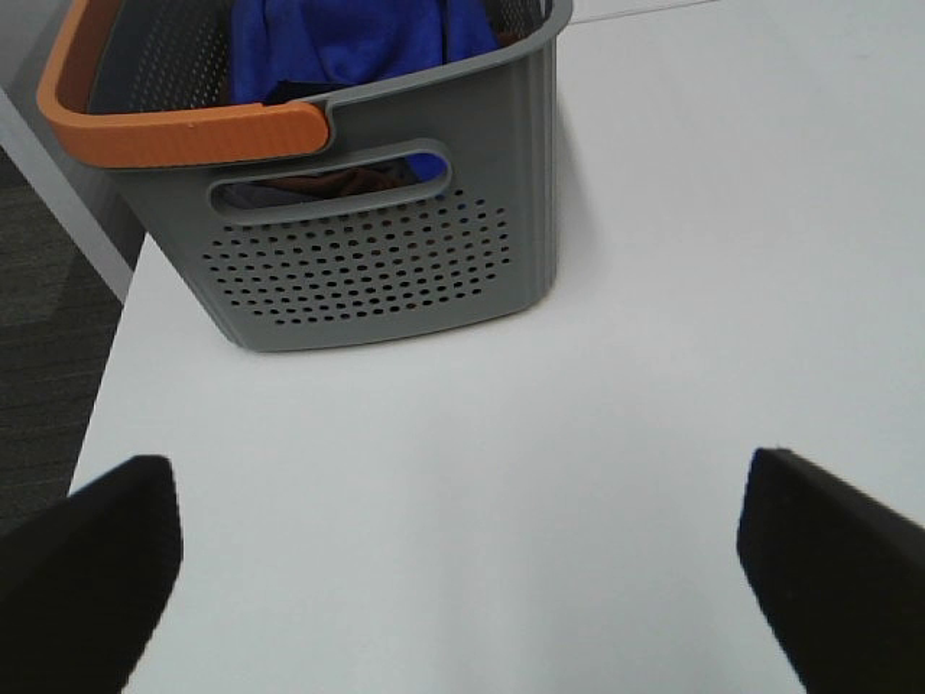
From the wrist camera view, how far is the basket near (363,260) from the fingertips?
Something like 286 mm.
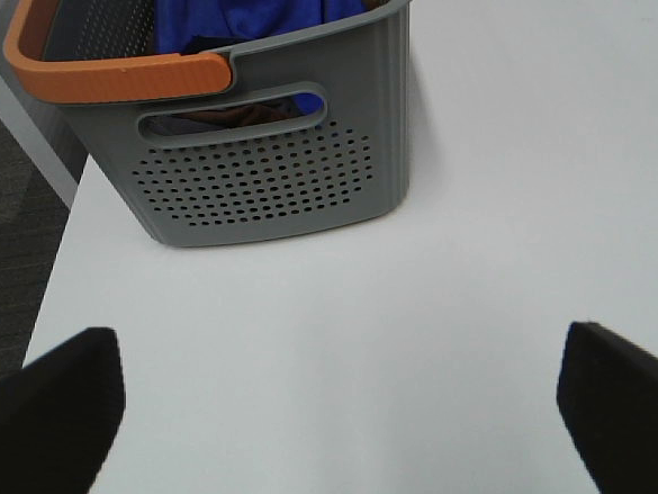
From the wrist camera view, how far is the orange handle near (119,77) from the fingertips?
Something like 256 mm.
